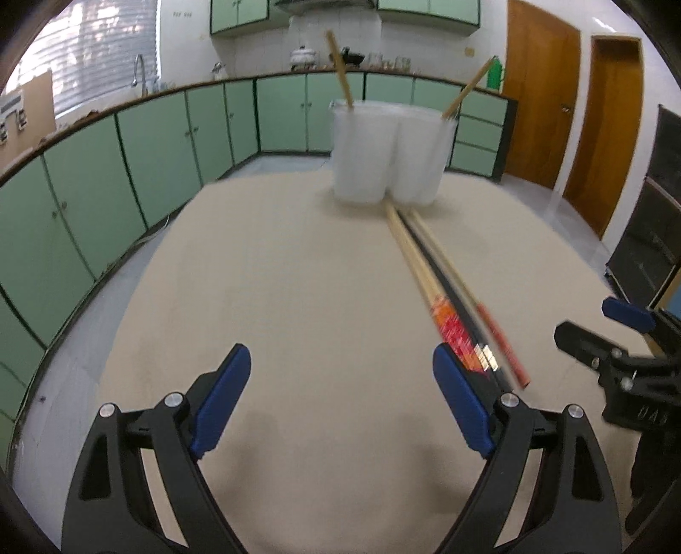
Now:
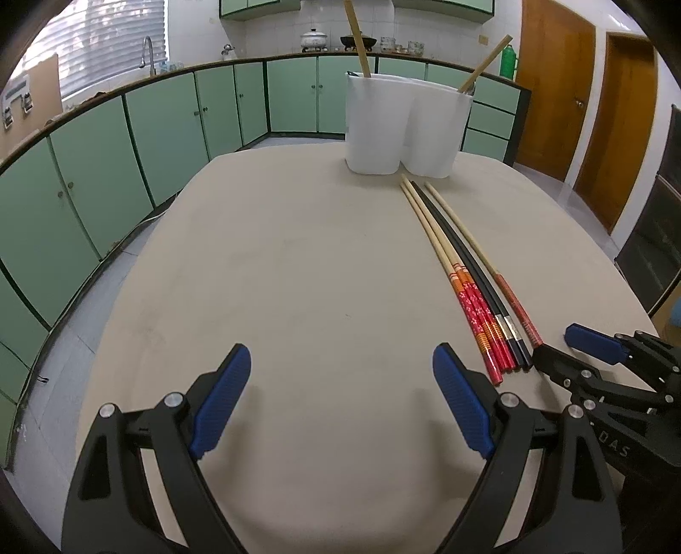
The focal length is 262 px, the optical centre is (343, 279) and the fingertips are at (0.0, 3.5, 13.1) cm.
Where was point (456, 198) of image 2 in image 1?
[440, 224]
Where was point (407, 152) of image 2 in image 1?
[392, 181]
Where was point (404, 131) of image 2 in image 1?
[388, 161]
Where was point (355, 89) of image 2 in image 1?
[339, 122]
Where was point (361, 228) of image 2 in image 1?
[347, 262]
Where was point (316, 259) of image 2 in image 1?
[306, 294]
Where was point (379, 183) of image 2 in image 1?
[365, 213]
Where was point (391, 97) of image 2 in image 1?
[374, 130]
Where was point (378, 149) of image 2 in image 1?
[363, 180]
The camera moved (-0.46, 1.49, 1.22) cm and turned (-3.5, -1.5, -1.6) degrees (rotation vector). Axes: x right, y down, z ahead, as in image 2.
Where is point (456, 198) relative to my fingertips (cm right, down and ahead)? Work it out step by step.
Same point in image 1: (440, 224)
Lens distortion: too large to triangulate
Depth ≈ 27.3 cm
Right of the camera ≈ 13.1 cm
Down from the camera ≈ -9.4 cm
Offset = (right, down, depth) − fingertips = (13.1, -9.4, 27.3) − (0.0, 3.5, 13.1) = (13.1, -12.9, 14.2) cm
Between the fingers? no
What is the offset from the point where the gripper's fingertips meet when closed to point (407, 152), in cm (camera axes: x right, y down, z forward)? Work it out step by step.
Same point in image 1: (392, 181)
Lens distortion: too large to triangulate
Depth ≈ 29.4 cm
Right of the camera ≈ 8.1 cm
Down from the camera ≈ -15.9 cm
Offset = (right, down, depth) − fingertips = (8.1, -15.9, 29.4) − (0.0, 3.5, 13.1) = (8.1, -19.4, 16.3) cm
Between the fingers? no
